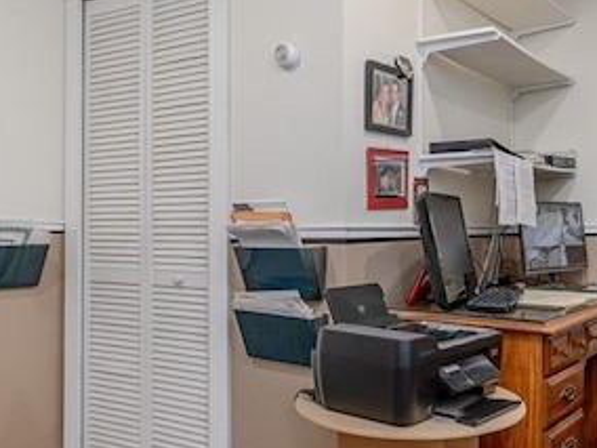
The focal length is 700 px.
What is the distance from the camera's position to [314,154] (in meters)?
2.56

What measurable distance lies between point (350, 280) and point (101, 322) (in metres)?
1.33

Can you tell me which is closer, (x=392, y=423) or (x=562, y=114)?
(x=392, y=423)

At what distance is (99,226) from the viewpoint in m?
3.31

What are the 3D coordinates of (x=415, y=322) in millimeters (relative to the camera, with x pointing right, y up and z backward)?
(382, -320, -2217)

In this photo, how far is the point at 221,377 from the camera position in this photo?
281cm

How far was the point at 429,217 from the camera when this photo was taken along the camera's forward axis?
2.49 metres

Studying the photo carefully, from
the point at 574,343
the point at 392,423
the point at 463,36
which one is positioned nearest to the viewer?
the point at 392,423

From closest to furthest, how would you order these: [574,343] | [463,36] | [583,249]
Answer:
[574,343] → [463,36] → [583,249]

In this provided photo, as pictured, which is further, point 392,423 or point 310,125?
point 310,125

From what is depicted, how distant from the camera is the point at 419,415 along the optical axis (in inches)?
68.0

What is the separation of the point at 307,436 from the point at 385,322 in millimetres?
680

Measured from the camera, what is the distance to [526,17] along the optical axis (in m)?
3.44

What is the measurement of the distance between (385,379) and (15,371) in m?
2.10

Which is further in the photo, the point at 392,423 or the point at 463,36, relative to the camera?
the point at 463,36

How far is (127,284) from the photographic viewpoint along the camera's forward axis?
10.5ft

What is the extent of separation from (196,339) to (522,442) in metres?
1.40

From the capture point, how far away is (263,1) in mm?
2716

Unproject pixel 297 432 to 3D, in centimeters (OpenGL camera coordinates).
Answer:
(1, -77, -259)

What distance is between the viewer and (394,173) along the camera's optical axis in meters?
2.71

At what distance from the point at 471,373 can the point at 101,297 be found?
199cm

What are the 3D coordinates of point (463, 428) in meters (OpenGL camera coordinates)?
(0.41, -0.51, -1.70)

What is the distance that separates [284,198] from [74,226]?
1219 mm
